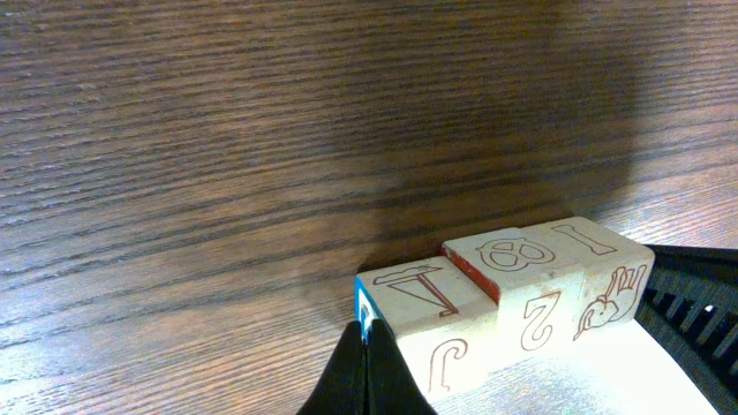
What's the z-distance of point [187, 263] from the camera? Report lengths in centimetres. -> The depth is 9.7 cm.
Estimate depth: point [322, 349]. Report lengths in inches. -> Roughly 4.9 in.
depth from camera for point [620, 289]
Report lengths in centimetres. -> 11.6 cm, roughly.
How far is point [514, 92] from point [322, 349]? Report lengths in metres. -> Straight line: 0.102 m.
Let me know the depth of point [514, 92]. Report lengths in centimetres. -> Somewhere near 11.4 cm.
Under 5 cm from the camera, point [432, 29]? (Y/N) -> N.
